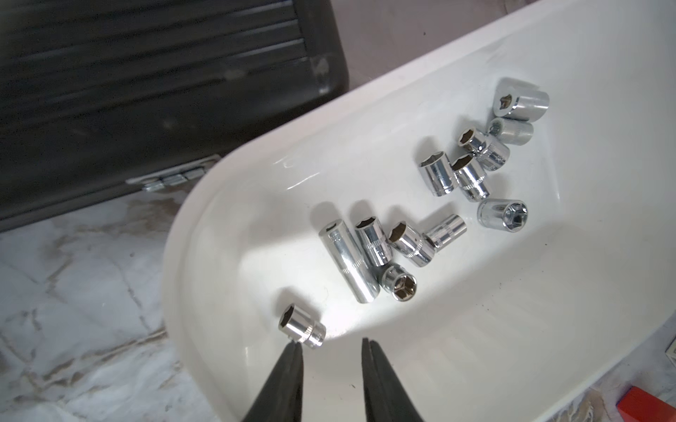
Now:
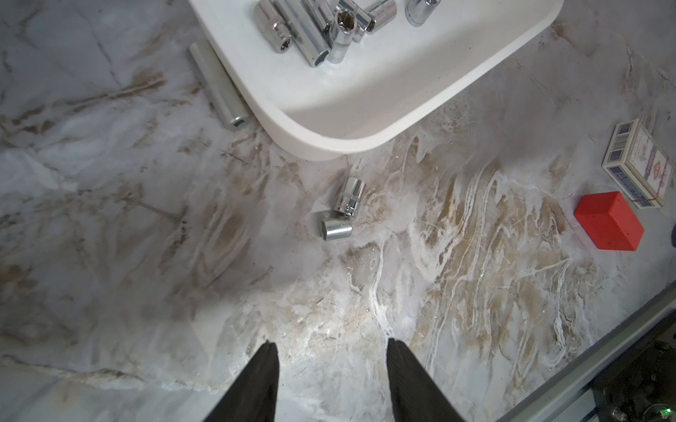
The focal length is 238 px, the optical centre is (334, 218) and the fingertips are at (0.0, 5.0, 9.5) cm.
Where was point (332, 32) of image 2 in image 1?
[386, 284]
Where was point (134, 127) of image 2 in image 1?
[162, 369]
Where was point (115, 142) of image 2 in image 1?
[142, 385]
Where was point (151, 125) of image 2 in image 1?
[178, 366]
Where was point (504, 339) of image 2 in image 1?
out of view
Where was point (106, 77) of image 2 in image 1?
[135, 323]
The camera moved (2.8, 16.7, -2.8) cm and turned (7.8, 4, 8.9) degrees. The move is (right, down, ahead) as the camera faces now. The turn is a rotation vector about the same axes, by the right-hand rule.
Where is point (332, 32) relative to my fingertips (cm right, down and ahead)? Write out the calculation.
In image 1: (386, 284)
Lens distortion: small
With the camera's turn undone = (386, 284) rotated by (-7.8, -4, -8.9) degrees = (383, 311)
Disparity in y = 311 - 32 = 279 px
Pixels from centre = 311 - 218 = 93 px
Depth = (focal length * move down - pixels from centre * move ahead) / disparity = (238 * 16.7 - 93 * (-2.8)) / 279 = (3974.6 - (-260.4)) / 279 = 4235 / 279 = 15.2 cm
Right of the camera ~ -0.1 cm
Down from the camera ~ -11.2 cm
Offset = (right, down, depth) - fingertips = (-0.1, -11.2, 15.2) - (0.0, 5.0, 9.5) = (-0.1, -16.2, 5.7) cm
Would the fingertips close on that exact spot? no
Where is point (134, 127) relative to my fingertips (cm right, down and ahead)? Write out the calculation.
In image 1: (162, 369)
Lens distortion: small
With the camera's turn undone = (162, 369) rotated by (-7.8, -4, -8.9) degrees = (146, 462)
Disparity in y = 462 - 127 = 335 px
Pixels from centre = 462 - 218 = 244 px
Depth = (focal length * move down - pixels from centre * move ahead) / disparity = (238 * 16.7 - 244 * (-2.8)) / 335 = (3974.6 - (-683.2)) / 335 = 4657.8 / 335 = 13.9 cm
Right of the camera ~ -11.7 cm
Down from the camera ~ -5.1 cm
Offset = (right, down, depth) - fingertips = (-11.7, -5.1, 13.9) - (0.0, 5.0, 9.5) = (-11.7, -10.1, 4.4) cm
Would the fingertips close on that exact spot? no
